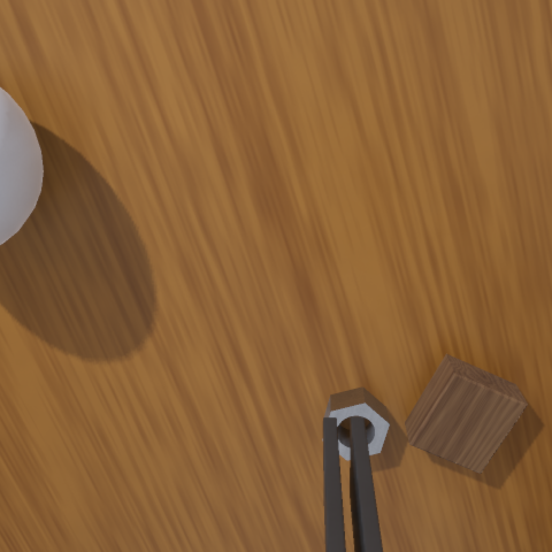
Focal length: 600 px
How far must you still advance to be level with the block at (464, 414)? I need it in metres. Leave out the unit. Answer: 0.088
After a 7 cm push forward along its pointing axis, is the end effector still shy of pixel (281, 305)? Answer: Yes.
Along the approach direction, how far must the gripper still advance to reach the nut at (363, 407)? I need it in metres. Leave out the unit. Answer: 0.093
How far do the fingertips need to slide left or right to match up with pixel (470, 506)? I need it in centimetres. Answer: 6.8 to the right
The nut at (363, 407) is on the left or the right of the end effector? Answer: right
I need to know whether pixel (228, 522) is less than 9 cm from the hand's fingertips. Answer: No.
